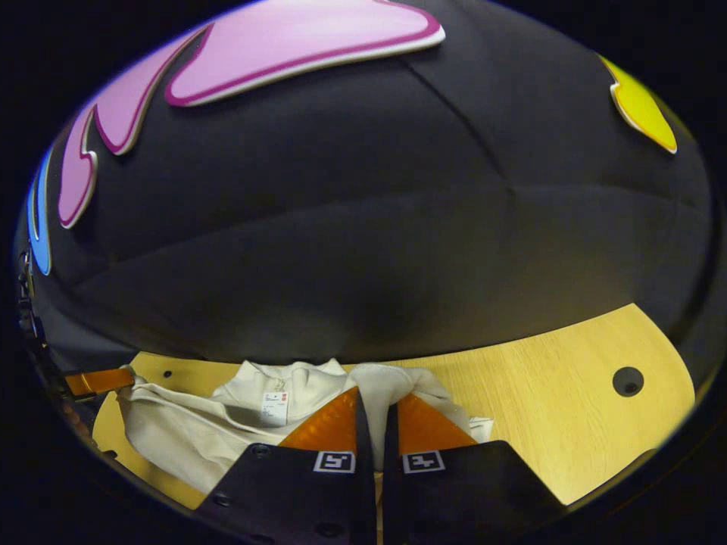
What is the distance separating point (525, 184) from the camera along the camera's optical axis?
0.424 ft

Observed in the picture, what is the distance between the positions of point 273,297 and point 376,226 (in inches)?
4.56

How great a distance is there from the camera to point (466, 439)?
6.9cm

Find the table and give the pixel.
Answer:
(563,409)

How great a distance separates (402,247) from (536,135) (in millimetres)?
136

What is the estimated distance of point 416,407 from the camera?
103mm

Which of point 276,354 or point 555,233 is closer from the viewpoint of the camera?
point 555,233

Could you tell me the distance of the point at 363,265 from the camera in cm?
17.8

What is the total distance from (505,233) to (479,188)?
4.8 centimetres

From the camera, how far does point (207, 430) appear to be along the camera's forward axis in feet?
0.560

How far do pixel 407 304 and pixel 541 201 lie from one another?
150 mm

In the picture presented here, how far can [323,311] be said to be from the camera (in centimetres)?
21.6

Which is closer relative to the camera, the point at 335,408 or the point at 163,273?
the point at 335,408

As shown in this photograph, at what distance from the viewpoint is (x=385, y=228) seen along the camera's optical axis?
0.511 feet

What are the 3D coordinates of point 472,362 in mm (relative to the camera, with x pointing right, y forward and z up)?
(137, 262, -128)

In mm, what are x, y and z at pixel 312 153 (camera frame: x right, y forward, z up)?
(-29, 119, 76)

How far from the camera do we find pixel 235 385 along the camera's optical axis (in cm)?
28.7

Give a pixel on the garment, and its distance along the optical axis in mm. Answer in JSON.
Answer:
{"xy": [199, 424], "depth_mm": 172}

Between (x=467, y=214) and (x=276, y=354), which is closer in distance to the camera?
(x=467, y=214)
